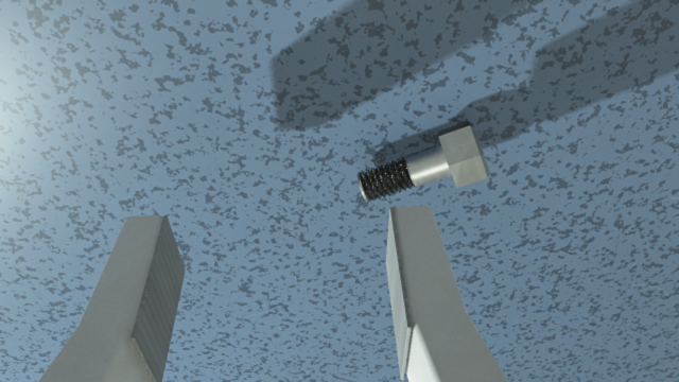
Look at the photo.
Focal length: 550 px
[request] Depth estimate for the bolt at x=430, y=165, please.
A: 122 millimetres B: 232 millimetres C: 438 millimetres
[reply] A
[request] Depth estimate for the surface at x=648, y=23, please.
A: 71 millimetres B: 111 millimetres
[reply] B
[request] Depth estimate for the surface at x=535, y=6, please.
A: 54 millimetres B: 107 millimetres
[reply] B
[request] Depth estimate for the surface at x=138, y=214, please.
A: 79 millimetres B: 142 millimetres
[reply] B
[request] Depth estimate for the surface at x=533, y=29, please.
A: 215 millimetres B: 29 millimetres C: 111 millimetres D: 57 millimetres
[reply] C
